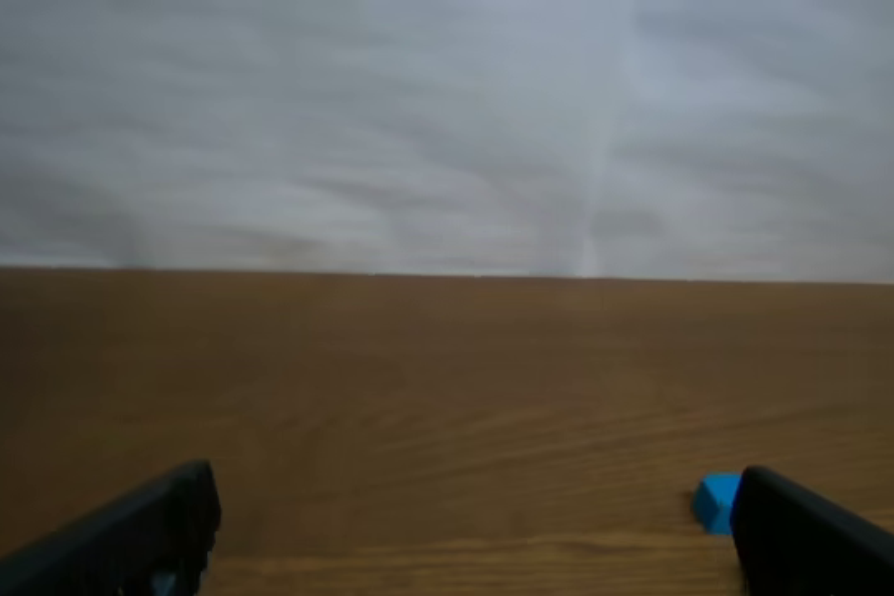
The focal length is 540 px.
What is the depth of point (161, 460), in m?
0.37
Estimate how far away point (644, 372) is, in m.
0.52
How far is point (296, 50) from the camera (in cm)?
53.1
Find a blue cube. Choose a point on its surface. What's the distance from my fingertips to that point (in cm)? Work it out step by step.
Where the fingertips would meet: pixel (470, 499), depth ≈ 9.6 cm
Blue cube: pixel (717, 502), depth ≈ 34.9 cm
Ahead = object depth - fingertip depth = 34.9 - 9.6 = 25.3 cm
Right of the fingertips ≈ 16.2 cm
Down from the fingertips ≈ 9.6 cm
Total distance = √(ahead² + right² + down²) = √(25.3² + 16.2² + 9.6²) = 31.5 cm
